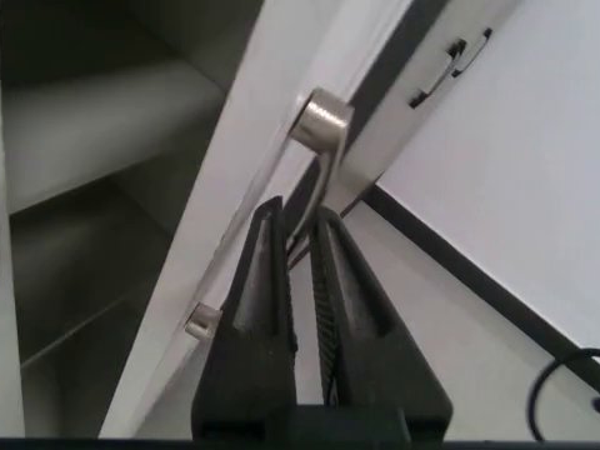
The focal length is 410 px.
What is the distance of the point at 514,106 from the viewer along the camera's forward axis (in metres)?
0.972

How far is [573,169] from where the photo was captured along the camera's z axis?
98.0cm

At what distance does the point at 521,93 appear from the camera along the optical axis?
95.2 cm

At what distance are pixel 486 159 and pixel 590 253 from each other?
0.335 meters

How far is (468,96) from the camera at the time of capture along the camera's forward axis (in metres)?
1.006

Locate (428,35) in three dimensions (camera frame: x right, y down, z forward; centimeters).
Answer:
(12.8, -19.2, 42.7)

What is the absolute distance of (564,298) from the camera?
1.135 metres

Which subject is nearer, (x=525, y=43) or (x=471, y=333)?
(x=525, y=43)

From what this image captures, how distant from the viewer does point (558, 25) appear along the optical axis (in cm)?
86.5

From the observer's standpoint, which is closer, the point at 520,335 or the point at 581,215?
the point at 581,215

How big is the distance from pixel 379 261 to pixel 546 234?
417 mm

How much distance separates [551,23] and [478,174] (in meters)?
0.355

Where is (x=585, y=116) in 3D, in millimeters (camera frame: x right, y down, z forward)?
(604, -230, 921)

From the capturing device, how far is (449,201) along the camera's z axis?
1.155 metres

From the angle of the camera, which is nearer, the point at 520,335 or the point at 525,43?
the point at 525,43

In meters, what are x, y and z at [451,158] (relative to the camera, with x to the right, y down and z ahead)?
(0.388, -0.173, 1.094)

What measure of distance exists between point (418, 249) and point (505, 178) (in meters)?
0.348

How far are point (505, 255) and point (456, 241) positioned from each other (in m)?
0.126

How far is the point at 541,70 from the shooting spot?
91.3 cm

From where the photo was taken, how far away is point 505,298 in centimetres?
121.9

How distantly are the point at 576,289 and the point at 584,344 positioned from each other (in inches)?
7.13
